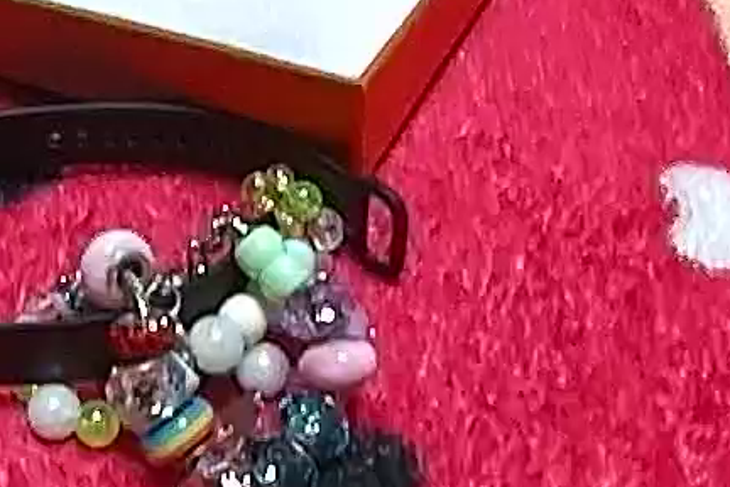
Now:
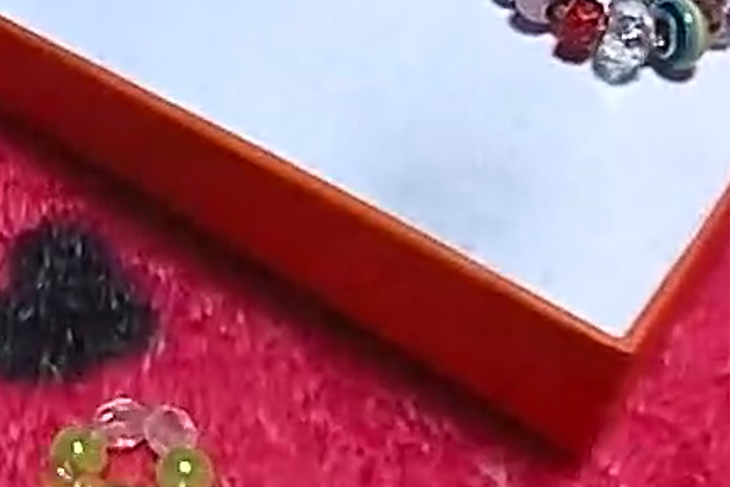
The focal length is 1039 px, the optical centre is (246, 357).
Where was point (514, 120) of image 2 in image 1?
[293, 12]
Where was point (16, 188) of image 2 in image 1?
out of view
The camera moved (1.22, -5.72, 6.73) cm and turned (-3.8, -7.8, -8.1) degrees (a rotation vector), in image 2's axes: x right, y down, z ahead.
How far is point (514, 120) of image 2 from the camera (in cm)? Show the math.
In image 1: (293, 12)
Lens distortion: too large to triangulate
Depth by eye ≈ 17.2 cm
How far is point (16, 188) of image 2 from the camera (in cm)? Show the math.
In image 1: out of view, so can't triangulate
Depth by eye ≈ 17.9 cm
